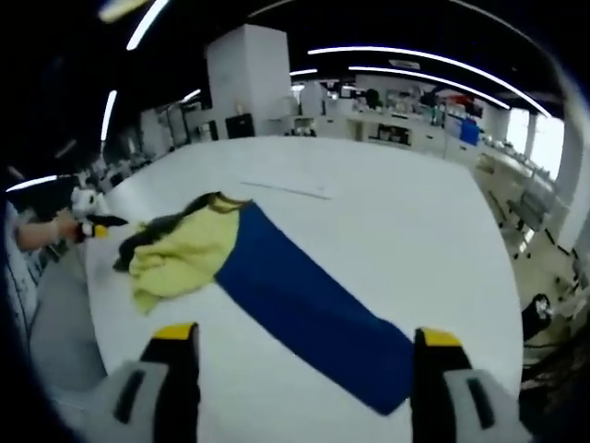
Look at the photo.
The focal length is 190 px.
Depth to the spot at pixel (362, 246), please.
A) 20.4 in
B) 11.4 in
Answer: B)
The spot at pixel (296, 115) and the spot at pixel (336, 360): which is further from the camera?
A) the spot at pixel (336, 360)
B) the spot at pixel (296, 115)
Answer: B)
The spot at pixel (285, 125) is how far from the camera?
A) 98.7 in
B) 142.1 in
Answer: A)
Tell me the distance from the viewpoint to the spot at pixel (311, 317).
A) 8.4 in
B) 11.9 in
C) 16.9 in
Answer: A)
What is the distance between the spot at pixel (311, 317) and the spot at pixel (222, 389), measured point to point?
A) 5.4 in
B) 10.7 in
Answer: A)
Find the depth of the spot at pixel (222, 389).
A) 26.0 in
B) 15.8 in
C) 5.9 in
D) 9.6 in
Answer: C)
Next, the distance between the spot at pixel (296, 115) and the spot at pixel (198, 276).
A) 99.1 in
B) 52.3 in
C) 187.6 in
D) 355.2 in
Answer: A)
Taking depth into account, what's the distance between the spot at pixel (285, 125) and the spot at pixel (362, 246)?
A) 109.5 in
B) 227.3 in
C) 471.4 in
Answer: A)
